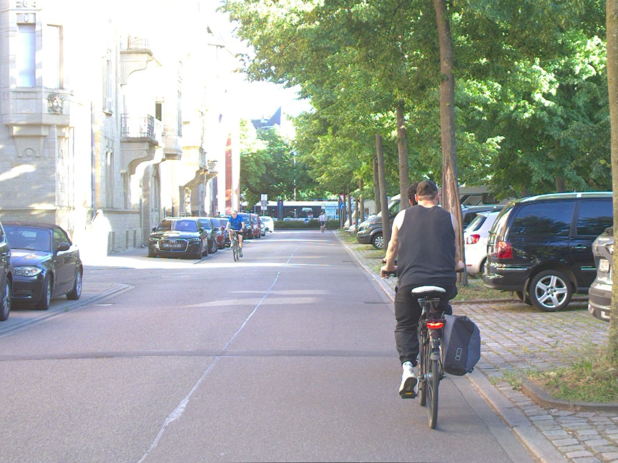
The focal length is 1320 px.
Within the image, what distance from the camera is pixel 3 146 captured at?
1629 inches

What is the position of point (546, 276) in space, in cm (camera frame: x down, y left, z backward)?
(67, -350, -1950)

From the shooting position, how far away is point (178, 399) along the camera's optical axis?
34.2 ft

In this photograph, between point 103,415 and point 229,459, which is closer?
point 229,459

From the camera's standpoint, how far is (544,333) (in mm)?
16014

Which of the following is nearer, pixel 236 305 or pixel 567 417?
pixel 567 417

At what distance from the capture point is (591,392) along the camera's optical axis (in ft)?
32.7

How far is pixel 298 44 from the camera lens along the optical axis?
2257 centimetres

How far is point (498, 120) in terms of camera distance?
1672 inches

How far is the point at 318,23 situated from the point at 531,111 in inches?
800

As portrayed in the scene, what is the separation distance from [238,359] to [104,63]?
3578cm

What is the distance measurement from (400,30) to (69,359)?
44.8ft

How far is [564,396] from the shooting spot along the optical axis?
1009cm

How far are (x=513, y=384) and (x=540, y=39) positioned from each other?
475 inches

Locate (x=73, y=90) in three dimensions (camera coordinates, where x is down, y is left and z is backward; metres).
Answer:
(-4.37, 7.34, -41.31)

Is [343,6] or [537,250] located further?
[343,6]

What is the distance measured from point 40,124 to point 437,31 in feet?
69.6

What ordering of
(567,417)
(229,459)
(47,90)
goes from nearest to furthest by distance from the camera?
(229,459)
(567,417)
(47,90)

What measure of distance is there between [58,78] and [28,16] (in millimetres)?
2064

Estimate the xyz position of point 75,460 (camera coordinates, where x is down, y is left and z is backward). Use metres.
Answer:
(1.37, 1.40, -7.97)

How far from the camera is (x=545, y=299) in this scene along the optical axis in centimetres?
1961

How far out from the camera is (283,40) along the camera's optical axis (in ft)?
70.1

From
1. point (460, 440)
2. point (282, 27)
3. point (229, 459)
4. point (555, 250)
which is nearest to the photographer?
point (229, 459)
